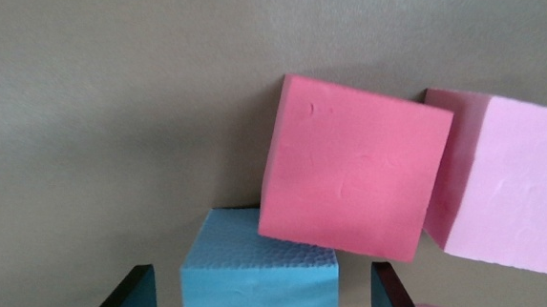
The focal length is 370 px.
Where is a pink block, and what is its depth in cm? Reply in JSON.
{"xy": [515, 182], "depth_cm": 13.3}
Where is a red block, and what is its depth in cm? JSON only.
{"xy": [352, 166], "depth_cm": 13.0}
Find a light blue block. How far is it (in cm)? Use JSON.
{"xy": [259, 300], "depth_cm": 13.6}
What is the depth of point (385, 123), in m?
0.128
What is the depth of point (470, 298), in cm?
20.5
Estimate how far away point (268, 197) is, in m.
0.132
